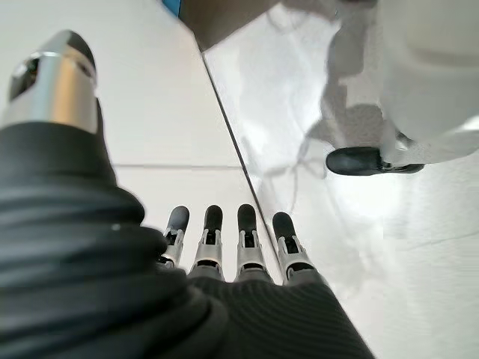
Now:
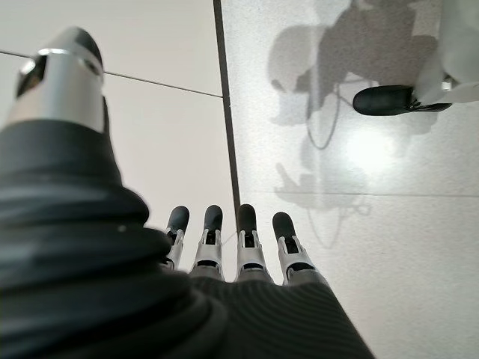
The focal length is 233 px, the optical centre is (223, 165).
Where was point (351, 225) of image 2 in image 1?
[457, 289]
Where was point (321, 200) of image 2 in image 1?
[404, 264]
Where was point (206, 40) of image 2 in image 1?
[214, 115]
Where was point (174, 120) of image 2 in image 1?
[208, 203]
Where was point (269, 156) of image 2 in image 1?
[314, 223]
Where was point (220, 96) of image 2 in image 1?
[240, 167]
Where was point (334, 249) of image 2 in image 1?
[450, 330]
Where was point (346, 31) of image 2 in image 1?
[351, 80]
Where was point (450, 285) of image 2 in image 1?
out of view
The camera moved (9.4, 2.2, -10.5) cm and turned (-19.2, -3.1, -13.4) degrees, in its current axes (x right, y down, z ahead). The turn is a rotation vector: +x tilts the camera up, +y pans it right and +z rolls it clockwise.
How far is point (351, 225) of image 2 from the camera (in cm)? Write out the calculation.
Match in image 1: (457, 289)
Lens distortion: too large to triangulate
Depth by eye ≈ 59.5 cm
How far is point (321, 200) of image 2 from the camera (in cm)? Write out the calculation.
Match in image 1: (404, 264)
Lens distortion: too large to triangulate
Depth by eye ≈ 61.4 cm
